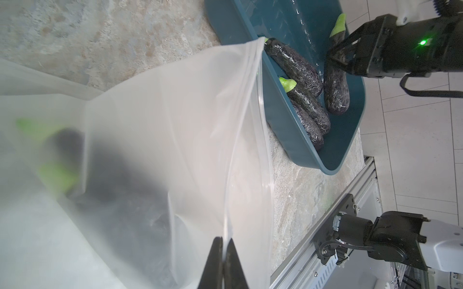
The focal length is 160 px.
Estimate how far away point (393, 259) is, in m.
0.29
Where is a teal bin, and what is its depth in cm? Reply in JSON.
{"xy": [299, 22], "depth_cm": 33.7}
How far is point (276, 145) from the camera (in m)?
0.30
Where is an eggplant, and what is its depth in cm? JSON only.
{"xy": [293, 63], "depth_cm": 29.6}
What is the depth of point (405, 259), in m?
0.28
